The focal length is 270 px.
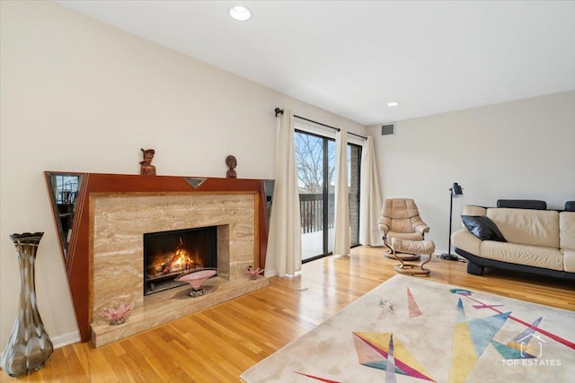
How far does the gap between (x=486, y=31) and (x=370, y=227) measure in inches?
150

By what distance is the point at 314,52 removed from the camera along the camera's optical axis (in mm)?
2668

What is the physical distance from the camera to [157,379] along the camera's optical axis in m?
1.65

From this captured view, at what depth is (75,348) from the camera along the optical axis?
1980 mm

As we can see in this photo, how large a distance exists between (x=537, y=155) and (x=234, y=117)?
4.45 m

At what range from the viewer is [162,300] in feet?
8.39

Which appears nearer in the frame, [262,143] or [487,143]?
[262,143]

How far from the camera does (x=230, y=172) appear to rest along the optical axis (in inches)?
122

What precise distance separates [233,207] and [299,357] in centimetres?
175

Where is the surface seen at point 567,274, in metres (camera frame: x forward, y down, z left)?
(3.10, 0.96, -3.22)

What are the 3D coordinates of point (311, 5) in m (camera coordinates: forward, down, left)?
(2.00, -1.38, -0.18)

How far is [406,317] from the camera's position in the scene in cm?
246

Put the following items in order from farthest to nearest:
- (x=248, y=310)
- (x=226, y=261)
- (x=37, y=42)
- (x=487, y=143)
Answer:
(x=487, y=143) → (x=226, y=261) → (x=248, y=310) → (x=37, y=42)

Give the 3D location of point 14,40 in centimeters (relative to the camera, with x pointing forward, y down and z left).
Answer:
(184, -103, 186)

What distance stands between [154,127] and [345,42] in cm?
195

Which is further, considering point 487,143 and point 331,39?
point 487,143

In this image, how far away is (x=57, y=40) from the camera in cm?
201

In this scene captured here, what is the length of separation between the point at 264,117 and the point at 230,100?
55 centimetres

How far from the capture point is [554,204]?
389cm

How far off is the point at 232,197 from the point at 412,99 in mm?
3052

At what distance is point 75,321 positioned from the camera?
2.10m

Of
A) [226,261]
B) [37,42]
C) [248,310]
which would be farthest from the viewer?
[226,261]

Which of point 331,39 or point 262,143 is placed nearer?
point 331,39
